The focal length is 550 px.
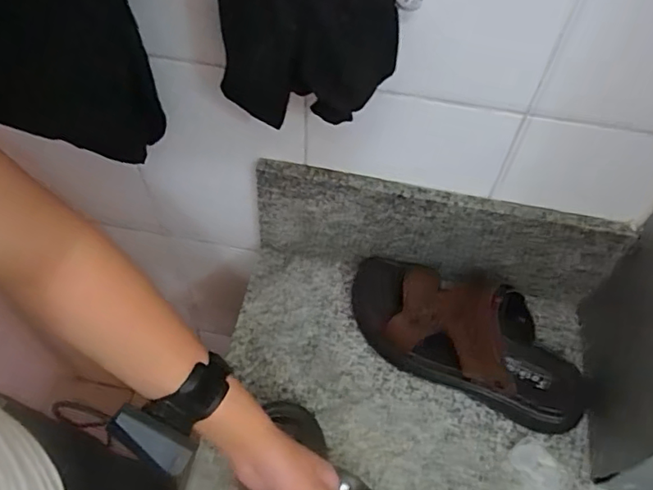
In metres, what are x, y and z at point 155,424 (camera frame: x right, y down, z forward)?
(-0.134, 0.141, 0.429)

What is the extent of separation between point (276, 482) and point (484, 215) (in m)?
0.337

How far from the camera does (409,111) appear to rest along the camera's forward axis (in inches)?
20.21

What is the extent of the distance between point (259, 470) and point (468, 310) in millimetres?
264

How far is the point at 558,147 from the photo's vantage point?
20.45 inches

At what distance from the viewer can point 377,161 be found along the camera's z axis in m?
0.569

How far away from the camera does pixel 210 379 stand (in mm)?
442

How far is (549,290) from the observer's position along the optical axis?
2.204 feet

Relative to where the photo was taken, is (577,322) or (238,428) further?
(577,322)

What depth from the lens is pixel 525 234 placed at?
59.5 cm

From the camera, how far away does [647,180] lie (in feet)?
1.739

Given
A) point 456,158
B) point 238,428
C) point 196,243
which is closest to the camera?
point 238,428

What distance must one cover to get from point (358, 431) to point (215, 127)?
354 mm

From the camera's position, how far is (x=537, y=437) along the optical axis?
1.914 feet

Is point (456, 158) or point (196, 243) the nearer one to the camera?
point (456, 158)

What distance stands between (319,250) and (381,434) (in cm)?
23.2

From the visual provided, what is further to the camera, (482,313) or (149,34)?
(482,313)

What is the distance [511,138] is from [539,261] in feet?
0.594

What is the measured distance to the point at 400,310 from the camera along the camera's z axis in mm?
610

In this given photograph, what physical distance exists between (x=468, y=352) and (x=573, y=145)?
0.762 ft

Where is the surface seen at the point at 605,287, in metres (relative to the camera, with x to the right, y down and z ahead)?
(0.329, 0.051, 0.642)

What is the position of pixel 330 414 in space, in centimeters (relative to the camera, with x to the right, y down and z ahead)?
(0.4, 18.4, 59.2)

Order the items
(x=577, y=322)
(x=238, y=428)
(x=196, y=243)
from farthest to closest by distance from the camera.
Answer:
(x=196, y=243) > (x=577, y=322) > (x=238, y=428)
